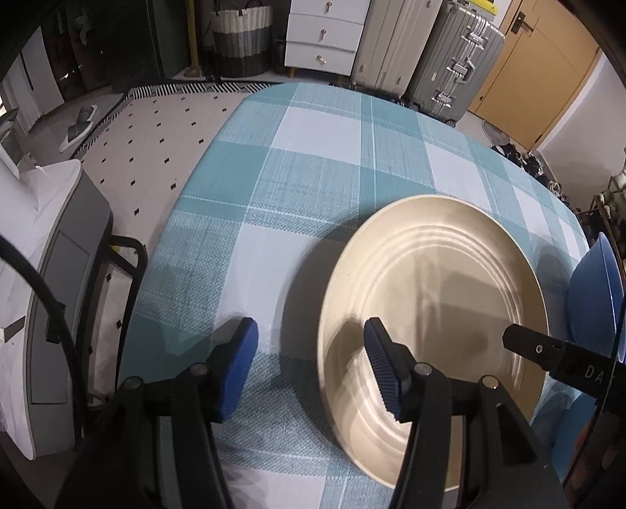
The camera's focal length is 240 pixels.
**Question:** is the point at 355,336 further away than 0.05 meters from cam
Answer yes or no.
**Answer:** yes

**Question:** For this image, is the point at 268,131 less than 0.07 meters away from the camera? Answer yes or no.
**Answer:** no

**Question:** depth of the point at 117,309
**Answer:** about 0.484 meters

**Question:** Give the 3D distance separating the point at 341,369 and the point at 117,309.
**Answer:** about 0.658 meters

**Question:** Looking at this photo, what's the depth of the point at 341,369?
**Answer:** about 0.109 meters

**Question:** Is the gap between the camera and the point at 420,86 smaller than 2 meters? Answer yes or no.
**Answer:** yes

